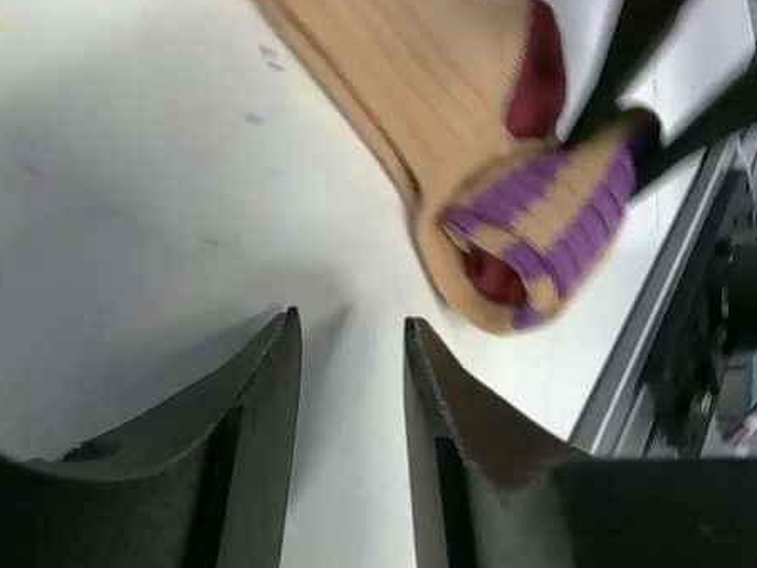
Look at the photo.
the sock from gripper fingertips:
8 centimeters.
